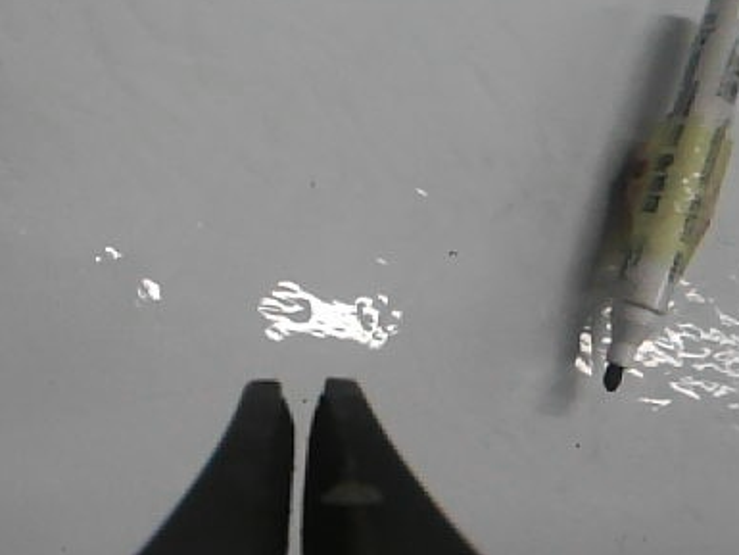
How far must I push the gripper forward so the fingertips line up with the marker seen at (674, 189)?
Approximately 15.3 centimetres
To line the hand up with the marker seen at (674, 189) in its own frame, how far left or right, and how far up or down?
Right 10.7 centimetres, then down 2.5 centimetres
